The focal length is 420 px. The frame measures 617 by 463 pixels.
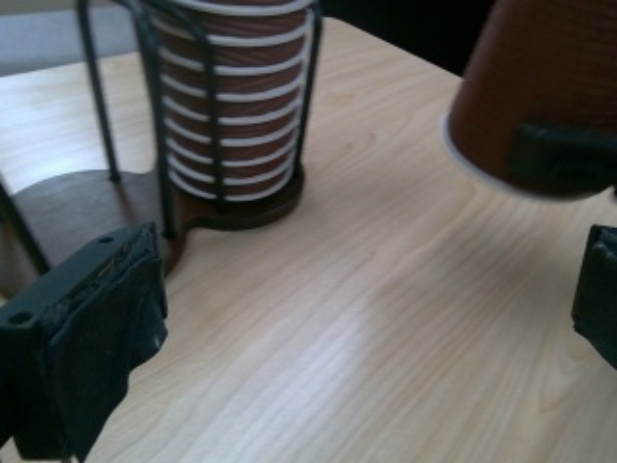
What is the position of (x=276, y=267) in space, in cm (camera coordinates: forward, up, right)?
(25.9, -2.2, -1.9)

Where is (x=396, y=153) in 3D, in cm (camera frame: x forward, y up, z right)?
(37.1, 7.0, 7.9)

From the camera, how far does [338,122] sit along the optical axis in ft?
1.301

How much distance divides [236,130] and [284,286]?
0.093 m

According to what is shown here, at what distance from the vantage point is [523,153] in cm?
17.1

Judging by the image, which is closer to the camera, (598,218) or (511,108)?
(511,108)

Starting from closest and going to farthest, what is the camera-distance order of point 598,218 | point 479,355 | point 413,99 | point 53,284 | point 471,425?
point 53,284
point 471,425
point 479,355
point 598,218
point 413,99

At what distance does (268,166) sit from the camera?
26.3 cm

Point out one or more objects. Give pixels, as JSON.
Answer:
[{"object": "dark wire holder", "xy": [62, 222]}]

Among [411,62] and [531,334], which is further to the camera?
[411,62]

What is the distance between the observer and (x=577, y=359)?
0.237m

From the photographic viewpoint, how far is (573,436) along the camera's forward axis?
202mm

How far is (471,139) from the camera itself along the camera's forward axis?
199 millimetres

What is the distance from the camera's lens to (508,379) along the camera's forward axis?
22.2cm

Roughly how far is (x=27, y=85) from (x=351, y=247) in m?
0.315

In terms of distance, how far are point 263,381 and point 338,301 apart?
6.5 cm

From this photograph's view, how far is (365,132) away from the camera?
39.0cm

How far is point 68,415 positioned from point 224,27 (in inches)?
6.99
